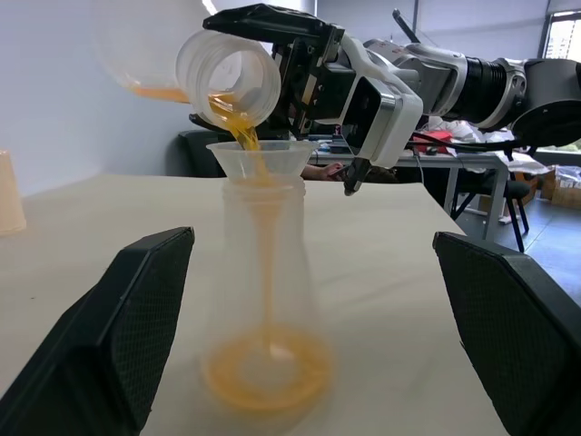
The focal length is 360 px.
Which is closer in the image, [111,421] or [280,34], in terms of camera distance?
[111,421]

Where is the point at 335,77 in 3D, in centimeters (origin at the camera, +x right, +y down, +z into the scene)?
(2.7, -8.3, 20.9)

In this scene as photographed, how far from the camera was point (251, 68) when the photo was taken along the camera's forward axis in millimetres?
192

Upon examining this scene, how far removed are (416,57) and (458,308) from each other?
9.70 inches

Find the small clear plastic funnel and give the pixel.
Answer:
[261, 159]

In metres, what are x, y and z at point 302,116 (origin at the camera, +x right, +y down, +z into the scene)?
(0.008, -0.063, 0.221)

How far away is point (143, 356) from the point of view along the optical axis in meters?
0.068

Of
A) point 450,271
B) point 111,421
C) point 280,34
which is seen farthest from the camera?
point 280,34

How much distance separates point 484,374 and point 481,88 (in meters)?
0.281

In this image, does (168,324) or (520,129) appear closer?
(168,324)

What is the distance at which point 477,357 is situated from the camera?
0.079m

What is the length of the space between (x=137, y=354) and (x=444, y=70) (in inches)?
11.68

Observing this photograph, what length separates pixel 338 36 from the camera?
0.203 m

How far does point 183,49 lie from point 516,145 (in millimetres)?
295

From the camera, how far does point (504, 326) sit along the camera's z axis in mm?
70

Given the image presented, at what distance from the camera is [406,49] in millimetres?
285

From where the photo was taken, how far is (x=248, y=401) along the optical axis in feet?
0.679

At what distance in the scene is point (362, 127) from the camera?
20.2cm
